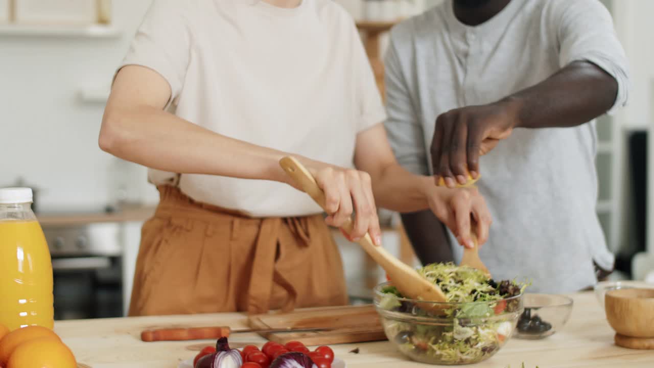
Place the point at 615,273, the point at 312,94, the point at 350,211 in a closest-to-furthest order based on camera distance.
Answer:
the point at 350,211, the point at 312,94, the point at 615,273

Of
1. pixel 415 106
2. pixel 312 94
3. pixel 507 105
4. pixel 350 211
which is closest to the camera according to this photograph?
pixel 350 211

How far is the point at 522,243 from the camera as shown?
1.54m

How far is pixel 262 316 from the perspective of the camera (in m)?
1.19

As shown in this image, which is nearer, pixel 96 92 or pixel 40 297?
pixel 40 297

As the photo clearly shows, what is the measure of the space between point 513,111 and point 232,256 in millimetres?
584

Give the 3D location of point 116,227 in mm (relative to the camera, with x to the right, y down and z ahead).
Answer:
(-947, 194, 3084)

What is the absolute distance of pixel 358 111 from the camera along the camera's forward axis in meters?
1.49

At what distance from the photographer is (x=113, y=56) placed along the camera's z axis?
3629mm

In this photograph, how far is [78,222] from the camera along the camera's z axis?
303 centimetres

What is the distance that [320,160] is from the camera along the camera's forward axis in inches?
54.2

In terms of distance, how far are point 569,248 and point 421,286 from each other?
711 mm

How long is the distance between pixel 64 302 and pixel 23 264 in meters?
2.28

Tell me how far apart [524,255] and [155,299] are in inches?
31.9

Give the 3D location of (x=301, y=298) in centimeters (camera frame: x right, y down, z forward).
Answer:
(-5, 23, 137)

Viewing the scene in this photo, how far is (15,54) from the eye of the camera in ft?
11.7

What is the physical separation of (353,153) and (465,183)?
45 centimetres

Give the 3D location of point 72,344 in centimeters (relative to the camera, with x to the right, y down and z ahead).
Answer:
(-39, 25, 106)

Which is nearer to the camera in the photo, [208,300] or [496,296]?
[496,296]

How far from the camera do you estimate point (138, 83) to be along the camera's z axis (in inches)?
44.7

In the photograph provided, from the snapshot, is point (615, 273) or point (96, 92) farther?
point (615, 273)

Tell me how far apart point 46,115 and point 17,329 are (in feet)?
9.94

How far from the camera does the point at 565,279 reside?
1.53m
